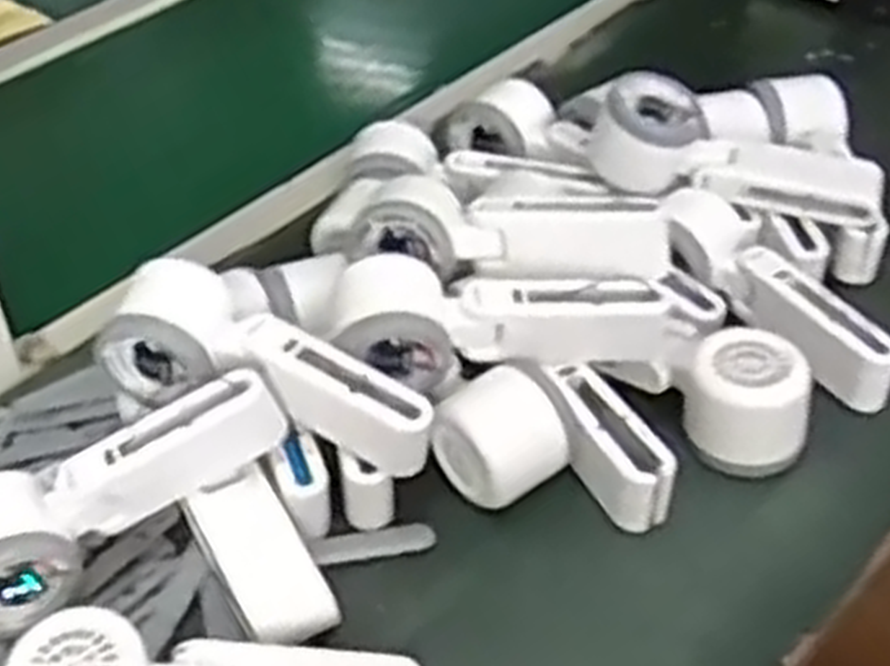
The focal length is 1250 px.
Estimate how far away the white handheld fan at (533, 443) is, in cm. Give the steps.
Opposite edges: (433, 424), (676, 460)
Actual size ≈ 11.9 cm
Size in pixels = √((676 - 433)² + (460 - 424)²) = 246 px
Depth = focal length · actual size / size in pixels = 1250 · 11.9 / 246 = 60.5 cm
